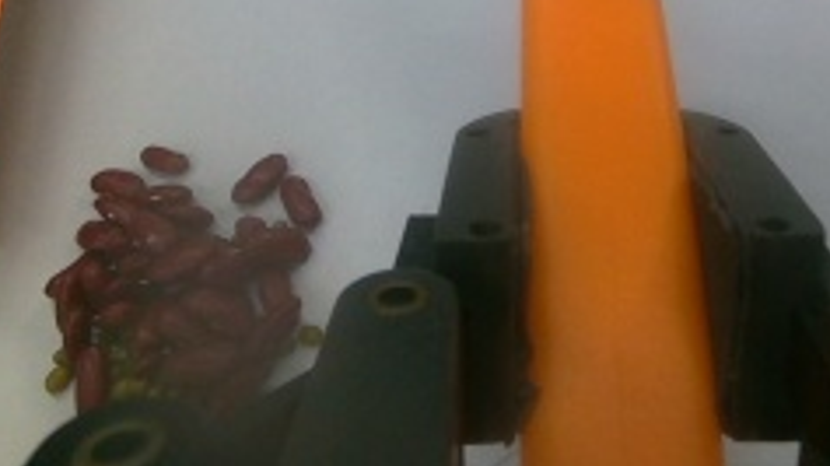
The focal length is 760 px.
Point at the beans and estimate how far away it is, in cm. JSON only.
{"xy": [180, 271], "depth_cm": 17.6}
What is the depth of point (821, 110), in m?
0.20
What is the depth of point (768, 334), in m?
0.07
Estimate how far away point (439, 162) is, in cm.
19.8
